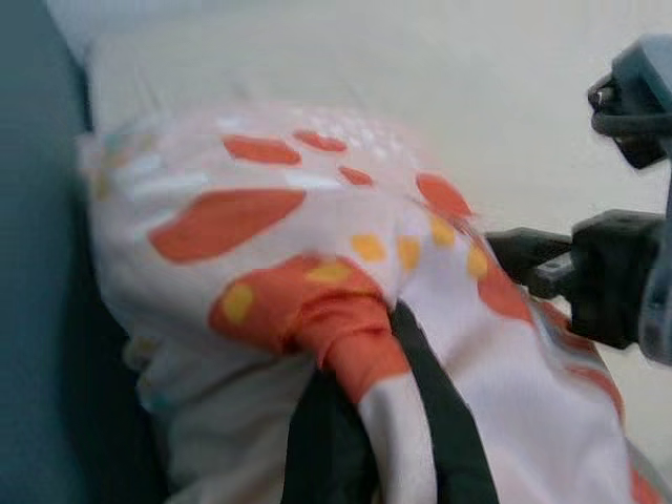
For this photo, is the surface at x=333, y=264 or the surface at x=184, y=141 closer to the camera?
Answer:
The surface at x=333, y=264.
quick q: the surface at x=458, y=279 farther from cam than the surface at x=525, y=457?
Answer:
Yep.
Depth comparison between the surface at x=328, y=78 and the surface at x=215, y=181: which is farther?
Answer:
The surface at x=328, y=78.
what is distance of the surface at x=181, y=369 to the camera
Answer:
13.1 centimetres.
